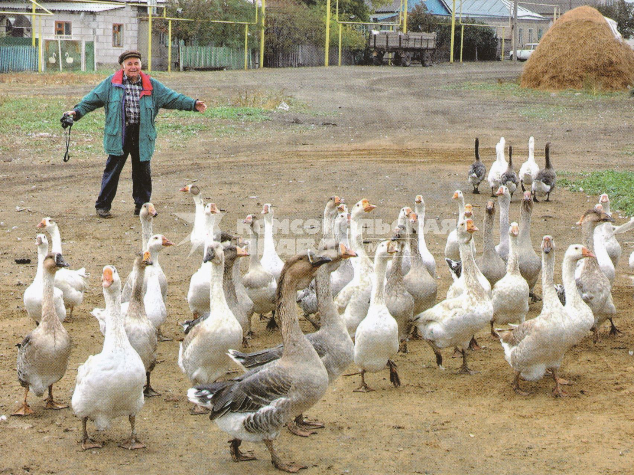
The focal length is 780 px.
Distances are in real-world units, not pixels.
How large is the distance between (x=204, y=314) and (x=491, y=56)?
185 ft

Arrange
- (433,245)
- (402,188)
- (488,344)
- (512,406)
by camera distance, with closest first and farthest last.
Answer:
(512,406), (488,344), (433,245), (402,188)

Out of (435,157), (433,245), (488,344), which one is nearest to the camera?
(488,344)

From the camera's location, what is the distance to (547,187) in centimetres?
1351

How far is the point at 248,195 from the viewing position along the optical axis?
44.5ft

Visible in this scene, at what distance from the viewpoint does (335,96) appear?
28581mm

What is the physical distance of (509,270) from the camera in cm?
752

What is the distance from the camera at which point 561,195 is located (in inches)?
564

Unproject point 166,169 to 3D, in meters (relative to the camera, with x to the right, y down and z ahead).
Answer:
(-3.04, -1.38, 15.65)

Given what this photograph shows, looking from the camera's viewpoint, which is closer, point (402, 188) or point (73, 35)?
point (402, 188)

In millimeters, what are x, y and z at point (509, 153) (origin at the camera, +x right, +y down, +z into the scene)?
(3575, -1556, 14453)

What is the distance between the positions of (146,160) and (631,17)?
55371mm

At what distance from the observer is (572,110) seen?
1013 inches

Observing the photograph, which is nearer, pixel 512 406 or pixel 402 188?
pixel 512 406

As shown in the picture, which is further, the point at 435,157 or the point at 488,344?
the point at 435,157

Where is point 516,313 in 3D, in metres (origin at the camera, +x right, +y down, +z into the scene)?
(1.93, 0.73, 7.51)

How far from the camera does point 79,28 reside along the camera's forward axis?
3979 cm

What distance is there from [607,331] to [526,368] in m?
1.99

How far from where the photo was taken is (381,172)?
15.7 m

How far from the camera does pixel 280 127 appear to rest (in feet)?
68.6

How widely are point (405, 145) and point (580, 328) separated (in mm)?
12810

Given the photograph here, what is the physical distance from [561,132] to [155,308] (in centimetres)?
1715

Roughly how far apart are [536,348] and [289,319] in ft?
7.09
